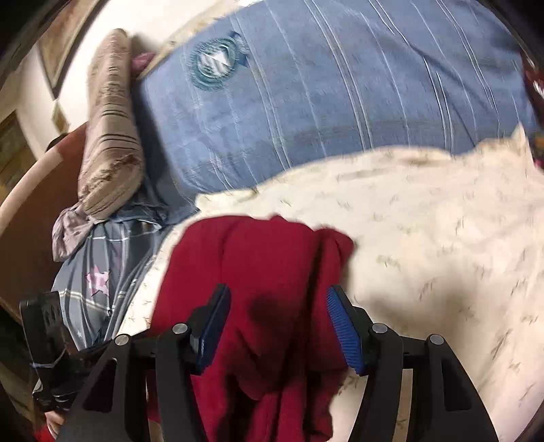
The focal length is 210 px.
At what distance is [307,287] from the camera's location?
0.16 metres

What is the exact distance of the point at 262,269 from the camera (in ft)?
0.57

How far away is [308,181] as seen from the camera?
1.149 ft

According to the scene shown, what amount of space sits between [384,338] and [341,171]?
306mm

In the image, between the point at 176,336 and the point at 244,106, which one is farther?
the point at 244,106

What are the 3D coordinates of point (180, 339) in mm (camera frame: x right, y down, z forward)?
(-36, 41, 67)

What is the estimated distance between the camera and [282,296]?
0.499 ft

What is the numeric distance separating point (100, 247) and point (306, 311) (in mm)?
585

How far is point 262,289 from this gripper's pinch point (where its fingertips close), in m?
0.03

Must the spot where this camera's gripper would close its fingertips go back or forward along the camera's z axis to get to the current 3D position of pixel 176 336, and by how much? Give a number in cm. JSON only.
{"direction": "back", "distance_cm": 6.2}

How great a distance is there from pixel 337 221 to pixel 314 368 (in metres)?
0.18

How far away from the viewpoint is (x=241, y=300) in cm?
15.7

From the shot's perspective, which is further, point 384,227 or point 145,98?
point 145,98

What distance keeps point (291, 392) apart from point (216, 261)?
13.5 centimetres

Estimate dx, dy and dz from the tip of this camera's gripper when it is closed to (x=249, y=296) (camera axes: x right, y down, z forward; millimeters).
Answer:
(-21, 14, 28)

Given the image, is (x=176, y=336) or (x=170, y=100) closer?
(x=176, y=336)

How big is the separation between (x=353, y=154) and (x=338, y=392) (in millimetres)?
335

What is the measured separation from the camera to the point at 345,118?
298 millimetres

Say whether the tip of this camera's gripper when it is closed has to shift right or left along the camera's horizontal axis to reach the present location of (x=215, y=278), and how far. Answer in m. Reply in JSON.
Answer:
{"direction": "left", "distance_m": 0.056}

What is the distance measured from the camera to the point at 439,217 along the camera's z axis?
0.601 ft

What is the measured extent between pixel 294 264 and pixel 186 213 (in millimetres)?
445

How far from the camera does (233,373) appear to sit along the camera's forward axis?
0.380ft

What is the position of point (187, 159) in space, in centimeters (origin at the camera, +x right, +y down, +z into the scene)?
(-20.6, -17.0, 44.2)

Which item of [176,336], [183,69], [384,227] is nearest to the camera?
[176,336]

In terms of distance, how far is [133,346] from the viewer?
0.202ft

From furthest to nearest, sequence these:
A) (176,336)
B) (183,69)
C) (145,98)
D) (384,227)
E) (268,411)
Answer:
(145,98)
(183,69)
(384,227)
(268,411)
(176,336)

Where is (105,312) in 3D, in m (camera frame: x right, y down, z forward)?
(-0.410, 0.196, 0.353)
